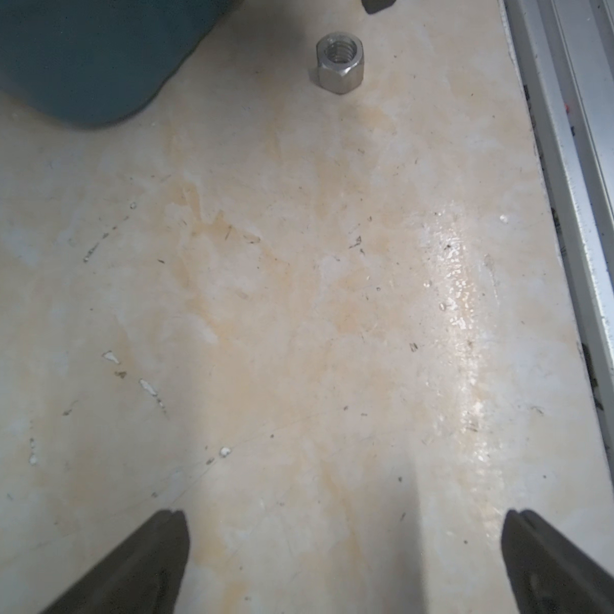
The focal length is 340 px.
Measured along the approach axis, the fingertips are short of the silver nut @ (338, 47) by 6.1 inches.
